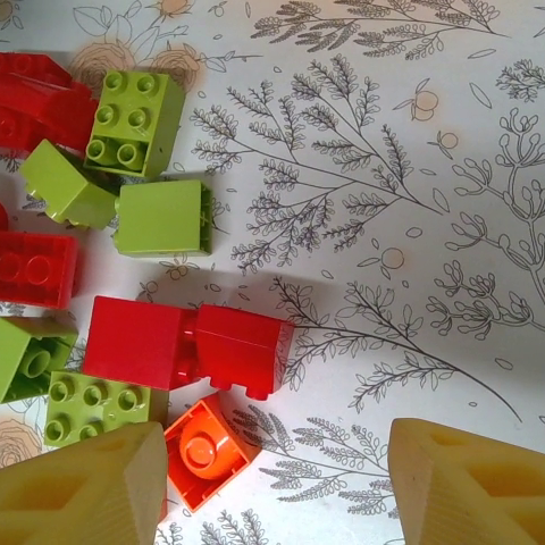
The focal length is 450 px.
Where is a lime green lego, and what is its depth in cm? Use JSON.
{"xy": [89, 405], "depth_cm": 18.1}
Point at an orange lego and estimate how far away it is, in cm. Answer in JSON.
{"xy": [207, 454], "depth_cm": 17.6}
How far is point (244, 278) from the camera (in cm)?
19.7
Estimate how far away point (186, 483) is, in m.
0.178
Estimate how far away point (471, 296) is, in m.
0.176
